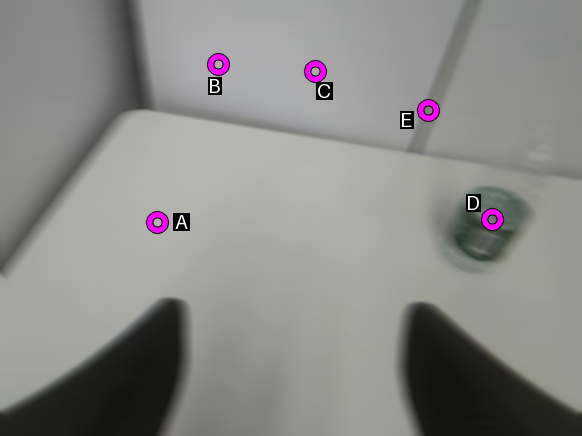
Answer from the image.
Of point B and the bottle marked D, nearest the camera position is the bottle marked D.
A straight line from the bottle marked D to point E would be 0.208m long.
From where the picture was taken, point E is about 0.593m away.
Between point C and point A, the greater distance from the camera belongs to point C.
